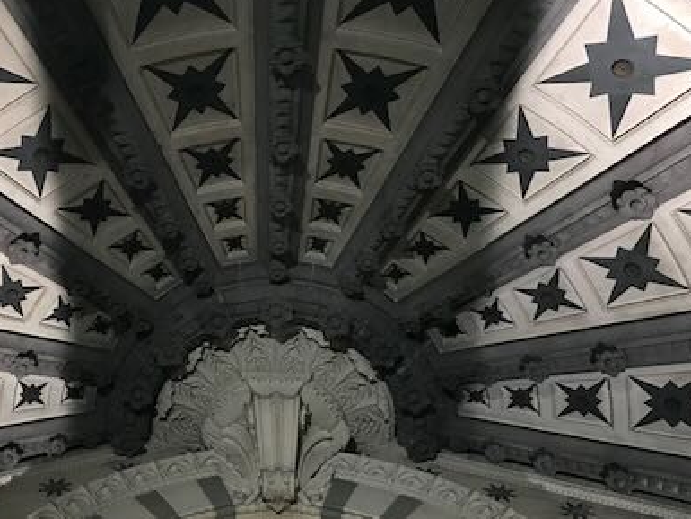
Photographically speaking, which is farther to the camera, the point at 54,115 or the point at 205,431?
the point at 205,431

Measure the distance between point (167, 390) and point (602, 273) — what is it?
8.96 feet

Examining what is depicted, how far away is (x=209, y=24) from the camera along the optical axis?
6.15 m

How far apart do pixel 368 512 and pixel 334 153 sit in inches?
87.1

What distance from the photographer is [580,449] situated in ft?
24.7

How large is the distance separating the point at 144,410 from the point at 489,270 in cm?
230

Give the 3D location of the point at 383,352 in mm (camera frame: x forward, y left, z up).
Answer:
(7460, -233, -589)

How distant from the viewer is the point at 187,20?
20.0ft

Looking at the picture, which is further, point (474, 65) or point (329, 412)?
point (329, 412)

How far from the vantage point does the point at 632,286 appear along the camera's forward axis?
23.0ft

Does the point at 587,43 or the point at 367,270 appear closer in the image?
the point at 587,43

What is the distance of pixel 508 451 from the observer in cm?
757

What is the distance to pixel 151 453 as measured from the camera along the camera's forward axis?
736cm

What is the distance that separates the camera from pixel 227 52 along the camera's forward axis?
248 inches

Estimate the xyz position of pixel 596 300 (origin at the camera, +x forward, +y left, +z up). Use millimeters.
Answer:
(7115, -1462, -248)

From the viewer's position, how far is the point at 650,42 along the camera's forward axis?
614 cm

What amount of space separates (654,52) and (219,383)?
3.20 meters

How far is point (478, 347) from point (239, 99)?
7.32ft

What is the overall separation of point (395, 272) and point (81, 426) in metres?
2.21

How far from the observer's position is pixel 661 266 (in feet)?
22.5

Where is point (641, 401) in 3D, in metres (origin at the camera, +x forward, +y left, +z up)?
(7.29, -1.77, -0.86)
